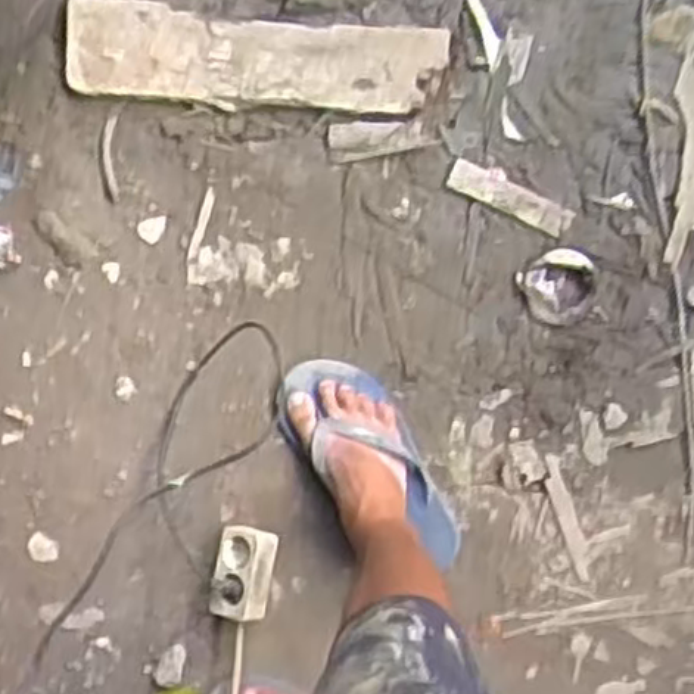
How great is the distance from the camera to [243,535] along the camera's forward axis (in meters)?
1.207

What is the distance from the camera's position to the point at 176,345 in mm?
1241

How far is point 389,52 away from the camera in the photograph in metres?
1.236

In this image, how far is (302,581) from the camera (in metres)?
1.248

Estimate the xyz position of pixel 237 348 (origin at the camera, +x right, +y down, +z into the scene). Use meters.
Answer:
(-0.126, 0.002, 1.233)

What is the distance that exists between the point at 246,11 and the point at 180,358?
0.395m

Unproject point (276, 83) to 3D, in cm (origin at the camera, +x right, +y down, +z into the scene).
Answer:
(-8.0, -29.4, 123.3)

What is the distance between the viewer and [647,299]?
1274 mm

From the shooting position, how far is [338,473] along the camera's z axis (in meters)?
1.186

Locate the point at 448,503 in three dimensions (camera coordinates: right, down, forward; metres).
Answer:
(0.121, 0.187, 1.269)

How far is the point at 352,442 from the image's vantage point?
121.6cm

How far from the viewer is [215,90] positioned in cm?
123.1

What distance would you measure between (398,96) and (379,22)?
8.3 cm

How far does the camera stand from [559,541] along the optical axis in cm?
130.3

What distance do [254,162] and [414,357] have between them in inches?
11.46

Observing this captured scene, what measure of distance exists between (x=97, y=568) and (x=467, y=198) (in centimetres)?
61.6

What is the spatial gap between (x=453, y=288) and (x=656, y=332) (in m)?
0.243

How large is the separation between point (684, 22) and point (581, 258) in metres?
0.290
